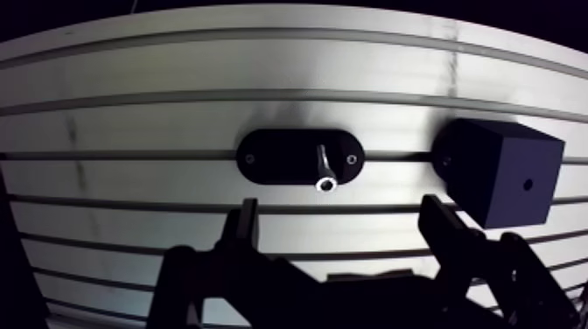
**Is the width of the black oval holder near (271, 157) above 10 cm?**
No

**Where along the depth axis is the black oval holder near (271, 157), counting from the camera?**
261 mm

